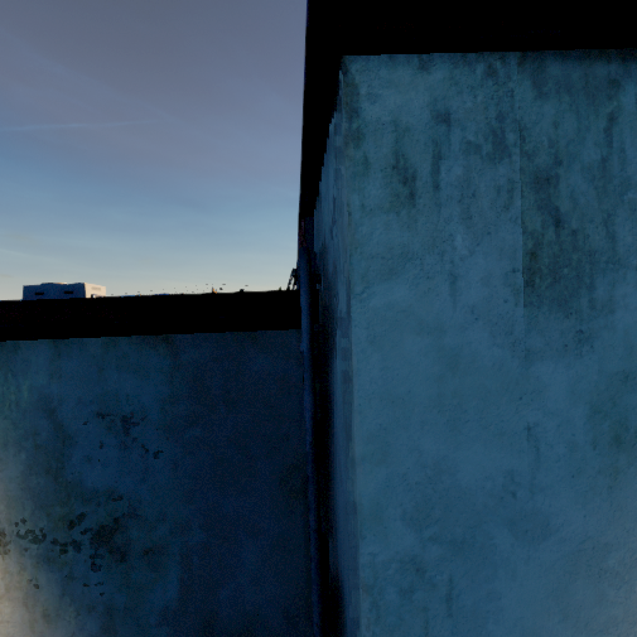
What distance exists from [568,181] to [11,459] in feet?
11.2

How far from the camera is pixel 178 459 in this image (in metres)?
2.69

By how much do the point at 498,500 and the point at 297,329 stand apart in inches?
69.5

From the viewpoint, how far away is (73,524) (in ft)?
8.69

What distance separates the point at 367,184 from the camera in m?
1.17

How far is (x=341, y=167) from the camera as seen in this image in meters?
1.27

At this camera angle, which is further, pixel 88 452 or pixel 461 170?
pixel 88 452

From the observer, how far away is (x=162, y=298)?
2.61 metres

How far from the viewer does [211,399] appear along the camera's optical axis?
8.90 feet

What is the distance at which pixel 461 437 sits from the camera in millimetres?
1180

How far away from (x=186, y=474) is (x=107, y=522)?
24.6 inches

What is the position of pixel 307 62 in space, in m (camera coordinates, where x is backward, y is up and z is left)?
(-1.41, 0.87, 0.04)

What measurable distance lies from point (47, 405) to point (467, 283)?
2.78 meters

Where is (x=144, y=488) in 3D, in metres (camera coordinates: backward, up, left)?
(-2.68, -1.17, 1.19)

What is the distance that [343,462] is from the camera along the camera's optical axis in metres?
1.51

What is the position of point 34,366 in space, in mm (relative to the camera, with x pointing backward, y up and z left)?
(-2643, -326, 1918)

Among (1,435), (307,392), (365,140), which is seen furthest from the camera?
(1,435)

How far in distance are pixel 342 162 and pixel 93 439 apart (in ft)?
8.21

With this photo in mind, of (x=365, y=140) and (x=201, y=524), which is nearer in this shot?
(x=365, y=140)

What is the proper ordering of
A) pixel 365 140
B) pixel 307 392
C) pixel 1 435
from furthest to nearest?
1. pixel 1 435
2. pixel 307 392
3. pixel 365 140

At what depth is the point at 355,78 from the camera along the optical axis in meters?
1.17

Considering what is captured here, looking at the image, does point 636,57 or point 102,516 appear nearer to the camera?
point 636,57

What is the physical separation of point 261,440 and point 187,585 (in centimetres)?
113
